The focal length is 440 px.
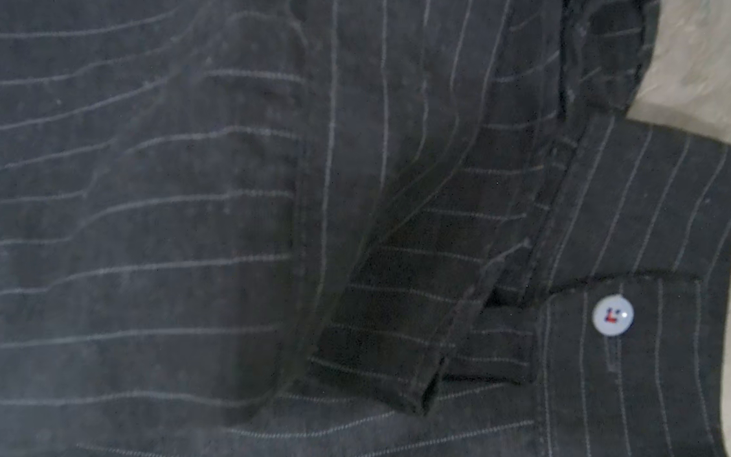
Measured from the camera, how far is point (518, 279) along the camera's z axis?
0.127 meters

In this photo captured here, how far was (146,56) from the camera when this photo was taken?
124 mm

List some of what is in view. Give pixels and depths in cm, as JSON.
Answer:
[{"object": "pale button", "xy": [612, 317], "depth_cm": 12.4}, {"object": "buttoned cuff", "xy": [645, 402], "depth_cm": 12.2}]

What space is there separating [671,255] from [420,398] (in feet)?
0.277

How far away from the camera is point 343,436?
13.0 centimetres

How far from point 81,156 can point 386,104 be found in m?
0.087

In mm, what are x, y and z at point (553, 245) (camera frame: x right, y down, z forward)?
(55, 5, 125)

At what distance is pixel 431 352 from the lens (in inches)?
4.72

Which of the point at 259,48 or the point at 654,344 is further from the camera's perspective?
the point at 654,344

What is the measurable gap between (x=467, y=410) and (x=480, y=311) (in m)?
0.030

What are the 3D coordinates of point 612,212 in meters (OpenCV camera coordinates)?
(0.072, -0.004, 0.124)

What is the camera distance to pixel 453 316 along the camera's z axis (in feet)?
0.394

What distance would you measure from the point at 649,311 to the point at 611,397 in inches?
1.04

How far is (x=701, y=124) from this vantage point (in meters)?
0.138

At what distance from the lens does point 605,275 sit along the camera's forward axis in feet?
0.412

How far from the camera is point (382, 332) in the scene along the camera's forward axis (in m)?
0.124

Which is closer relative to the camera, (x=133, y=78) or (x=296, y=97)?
(x=296, y=97)
